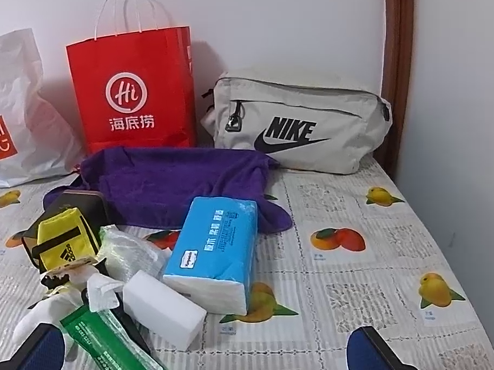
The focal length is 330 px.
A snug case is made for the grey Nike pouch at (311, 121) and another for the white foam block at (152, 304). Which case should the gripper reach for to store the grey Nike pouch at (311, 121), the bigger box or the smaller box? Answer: the bigger box
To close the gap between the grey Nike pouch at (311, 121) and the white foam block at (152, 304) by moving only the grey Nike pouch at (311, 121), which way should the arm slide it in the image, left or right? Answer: left
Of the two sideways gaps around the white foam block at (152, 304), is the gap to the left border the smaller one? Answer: yes
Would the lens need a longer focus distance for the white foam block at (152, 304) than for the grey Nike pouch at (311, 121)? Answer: no
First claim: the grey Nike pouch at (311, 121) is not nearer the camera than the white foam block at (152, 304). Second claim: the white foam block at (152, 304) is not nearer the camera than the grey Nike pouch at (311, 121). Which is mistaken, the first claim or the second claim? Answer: the second claim
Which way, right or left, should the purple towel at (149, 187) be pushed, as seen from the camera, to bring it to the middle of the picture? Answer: right
